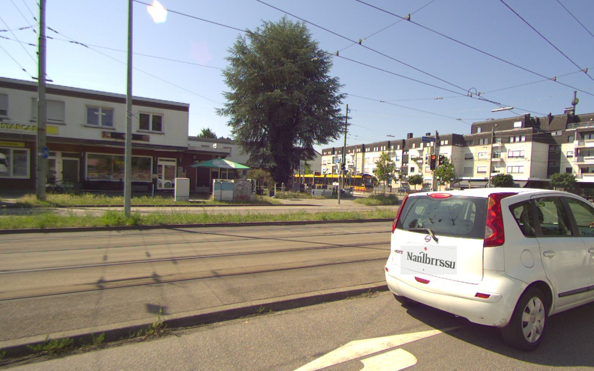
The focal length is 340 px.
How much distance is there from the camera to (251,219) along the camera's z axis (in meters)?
11.3

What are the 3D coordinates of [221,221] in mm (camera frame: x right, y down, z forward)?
(-2389, 1091, 10824)

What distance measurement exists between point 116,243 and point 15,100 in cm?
2107

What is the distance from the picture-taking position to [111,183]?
83.9 ft

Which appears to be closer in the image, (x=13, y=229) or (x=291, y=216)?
(x=13, y=229)

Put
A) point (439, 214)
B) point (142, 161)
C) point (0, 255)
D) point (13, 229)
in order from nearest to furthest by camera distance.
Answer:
point (439, 214)
point (0, 255)
point (13, 229)
point (142, 161)

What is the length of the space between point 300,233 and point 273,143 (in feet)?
95.2

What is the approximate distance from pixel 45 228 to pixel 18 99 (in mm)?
18663

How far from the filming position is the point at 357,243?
8539 mm

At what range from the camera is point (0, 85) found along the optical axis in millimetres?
21632

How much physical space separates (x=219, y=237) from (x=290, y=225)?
10.5 feet

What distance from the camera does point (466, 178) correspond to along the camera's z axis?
5945 cm

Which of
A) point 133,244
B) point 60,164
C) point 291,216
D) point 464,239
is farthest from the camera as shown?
point 60,164

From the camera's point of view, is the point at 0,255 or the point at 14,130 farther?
the point at 14,130

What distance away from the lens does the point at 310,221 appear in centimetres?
1227

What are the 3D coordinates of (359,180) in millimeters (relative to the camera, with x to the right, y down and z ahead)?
(11505, -806, 62193)

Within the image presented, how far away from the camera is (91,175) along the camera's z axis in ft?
84.6

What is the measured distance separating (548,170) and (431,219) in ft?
245

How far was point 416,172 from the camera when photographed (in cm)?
7508

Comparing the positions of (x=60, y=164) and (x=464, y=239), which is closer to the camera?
(x=464, y=239)

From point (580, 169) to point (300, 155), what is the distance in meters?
56.5

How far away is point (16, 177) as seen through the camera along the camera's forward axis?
23.7 metres

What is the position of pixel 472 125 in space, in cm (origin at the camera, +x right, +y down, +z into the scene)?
(3847, -1254, 7317)
